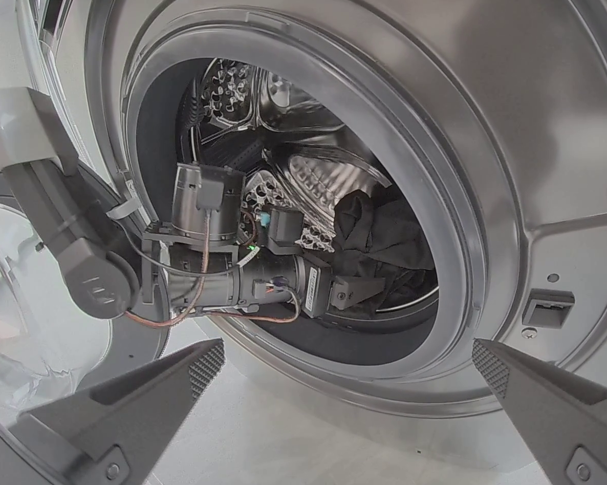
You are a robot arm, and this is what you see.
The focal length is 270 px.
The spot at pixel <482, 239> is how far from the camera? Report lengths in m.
0.093 meters

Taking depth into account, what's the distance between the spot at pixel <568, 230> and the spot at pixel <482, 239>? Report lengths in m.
0.034 meters

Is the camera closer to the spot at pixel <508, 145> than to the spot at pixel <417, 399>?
Yes

